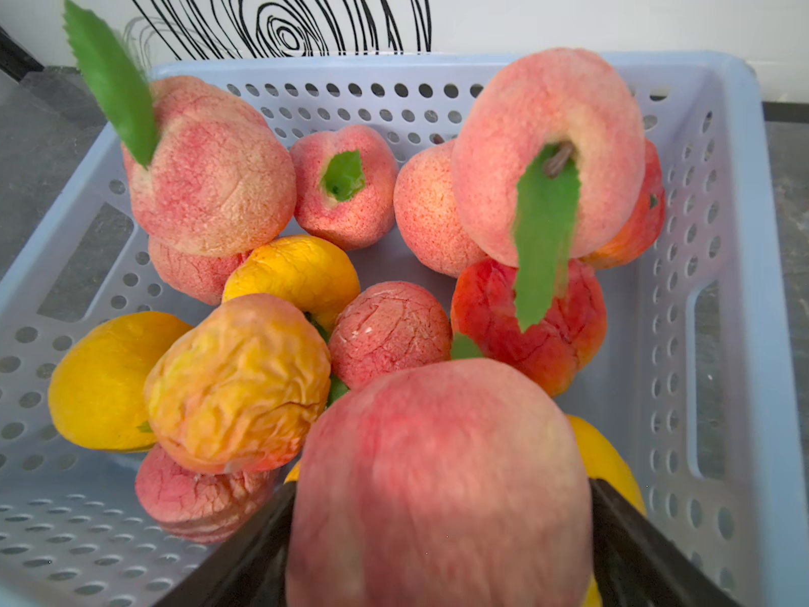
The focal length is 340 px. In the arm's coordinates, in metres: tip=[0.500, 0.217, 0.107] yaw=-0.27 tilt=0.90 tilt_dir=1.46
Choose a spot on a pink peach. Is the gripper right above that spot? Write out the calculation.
Pink peach: at (439, 482)
Going straight down, the gripper lands at: (447, 495)
Offset right in the image ≈ 0.005 m (measured parallel to the ground, though from here the point appears left of the landing spot)
Offset up in the image ≈ 0.004 m
Image right, in the arm's axes = (cos(yaw), sin(yaw)) = (cos(-0.27), sin(-0.27)) = (0.964, -0.267)
Image up, in the arm's axes = (-sin(yaw), cos(yaw)) = (0.267, 0.964)
Move = offset right × image right + offset up × image up = 0.005 × (0.964, -0.267) + 0.004 × (0.267, 0.964) = (0.006, 0.003) m
Target = tip + move = (0.500, 0.217) + (0.006, 0.003) = (0.506, 0.220) m
Length of the move = √(0.006² + 0.003²) = 0.007 m
Lined up (within 0.02 m)? 0.007 < 0.02, so yes
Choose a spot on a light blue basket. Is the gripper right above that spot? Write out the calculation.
Light blue basket: at (728, 315)
Going straight down, the gripper lands at: (447, 495)
Offset right in the image ≈ 0.094 m
Offset up in the image ≈ 0.052 m
Image right, in the arm's axes = (cos(yaw), sin(yaw)) = (cos(-0.27), sin(-0.27)) = (0.964, -0.267)
Image up, in the arm's axes = (-sin(yaw), cos(yaw)) = (0.267, 0.964)
Move = offset right × image right + offset up × image up = 0.094 × (0.964, -0.267) + 0.052 × (0.267, 0.964) = (0.105, 0.025) m
Target = tip + move = (0.500, 0.217) + (0.105, 0.025) = (0.605, 0.242) m
Length of the move = √(0.105² + 0.025²) = 0.108 m
Lined up (within 0.02 m)? 0.108 ≥ 0.02, so no
